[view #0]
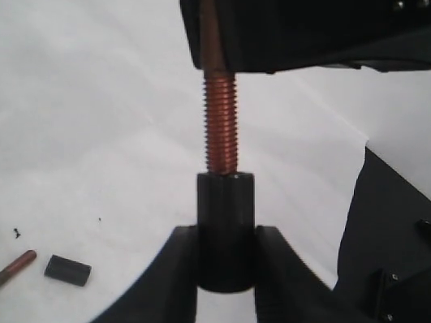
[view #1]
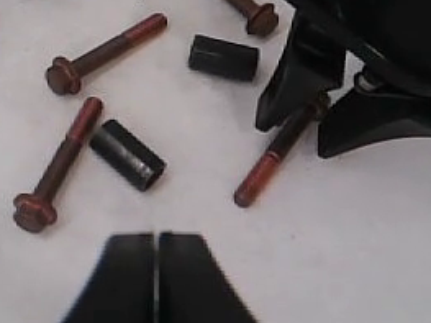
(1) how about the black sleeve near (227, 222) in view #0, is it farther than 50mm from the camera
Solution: yes
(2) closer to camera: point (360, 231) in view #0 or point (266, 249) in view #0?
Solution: point (266, 249) in view #0
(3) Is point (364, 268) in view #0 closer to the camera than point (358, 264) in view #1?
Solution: no
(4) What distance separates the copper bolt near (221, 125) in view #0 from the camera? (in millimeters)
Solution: about 114mm
